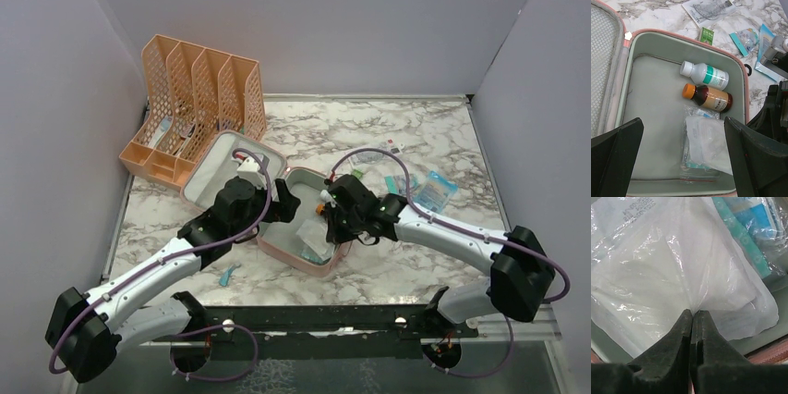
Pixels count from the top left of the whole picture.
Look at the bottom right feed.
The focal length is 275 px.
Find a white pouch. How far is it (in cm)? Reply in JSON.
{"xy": [658, 273], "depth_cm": 13.7}
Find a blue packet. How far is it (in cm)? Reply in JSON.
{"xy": [752, 210], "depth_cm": 17.1}
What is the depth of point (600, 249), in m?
0.139
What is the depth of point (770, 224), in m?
0.172
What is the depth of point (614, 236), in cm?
13.8
